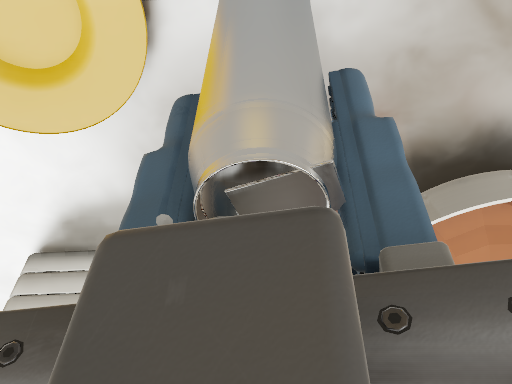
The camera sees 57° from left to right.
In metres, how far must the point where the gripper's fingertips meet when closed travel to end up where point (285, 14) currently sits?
0.033

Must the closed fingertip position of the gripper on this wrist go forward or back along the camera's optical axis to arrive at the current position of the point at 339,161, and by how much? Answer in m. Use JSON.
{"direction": "back", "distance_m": 0.044}

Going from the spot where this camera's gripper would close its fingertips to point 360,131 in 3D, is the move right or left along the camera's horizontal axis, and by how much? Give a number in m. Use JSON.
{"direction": "right", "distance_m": 0.021}

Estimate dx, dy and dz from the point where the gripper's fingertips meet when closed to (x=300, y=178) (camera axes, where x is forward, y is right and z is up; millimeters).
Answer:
(-59, 4, -22)

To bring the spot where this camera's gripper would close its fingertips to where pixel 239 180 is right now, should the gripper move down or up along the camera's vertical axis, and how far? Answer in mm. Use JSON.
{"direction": "down", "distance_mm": 22}

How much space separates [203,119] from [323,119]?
28 millimetres

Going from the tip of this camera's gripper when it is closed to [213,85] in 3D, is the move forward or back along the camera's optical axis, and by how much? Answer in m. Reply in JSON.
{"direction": "back", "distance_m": 0.040}

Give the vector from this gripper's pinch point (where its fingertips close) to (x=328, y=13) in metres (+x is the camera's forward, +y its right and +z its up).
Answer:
(0.197, 0.049, 0.110)

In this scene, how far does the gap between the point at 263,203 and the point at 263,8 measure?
6.8 cm

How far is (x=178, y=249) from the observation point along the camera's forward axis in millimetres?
55

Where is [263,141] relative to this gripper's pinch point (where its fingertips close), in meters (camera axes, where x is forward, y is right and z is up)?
(-0.061, -0.004, -0.014)

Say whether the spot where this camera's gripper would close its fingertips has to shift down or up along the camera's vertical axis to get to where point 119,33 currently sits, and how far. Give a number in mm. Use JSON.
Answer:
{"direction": "up", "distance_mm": 92}

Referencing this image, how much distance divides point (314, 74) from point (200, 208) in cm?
4.7

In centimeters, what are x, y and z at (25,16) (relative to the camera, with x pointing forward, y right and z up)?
(35.3, -17.3, 13.2)

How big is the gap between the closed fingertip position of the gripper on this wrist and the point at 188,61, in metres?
0.247

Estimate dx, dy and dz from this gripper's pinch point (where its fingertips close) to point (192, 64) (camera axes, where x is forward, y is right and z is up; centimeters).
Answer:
(22.7, -5.7, 8.0)

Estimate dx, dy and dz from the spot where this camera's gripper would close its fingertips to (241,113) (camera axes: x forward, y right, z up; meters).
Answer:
(-0.056, -0.009, -0.008)

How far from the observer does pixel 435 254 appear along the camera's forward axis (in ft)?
0.275

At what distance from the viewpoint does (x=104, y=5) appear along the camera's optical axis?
13.09 inches

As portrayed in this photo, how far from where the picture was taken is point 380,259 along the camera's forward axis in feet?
0.286
